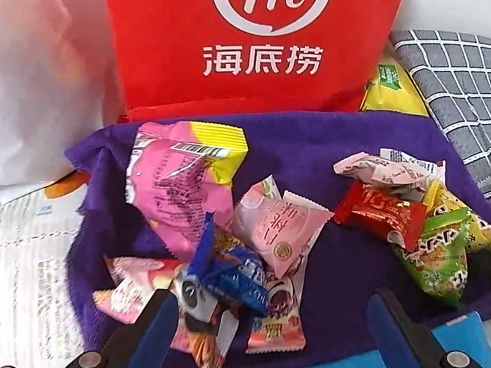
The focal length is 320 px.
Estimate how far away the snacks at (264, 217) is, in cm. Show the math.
Real size ≈ 5.8 cm
Endpoints: (240, 200), (308, 248)
Size in pixels = sqrt((308 - 240)^2 + (248 - 200)^2) = 83 px
Depth = focal length * real size / size in pixels = 320 * 5.8 / 83 = 22.4 cm
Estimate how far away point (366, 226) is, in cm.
24.7
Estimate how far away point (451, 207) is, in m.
0.237
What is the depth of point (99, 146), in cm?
22.6
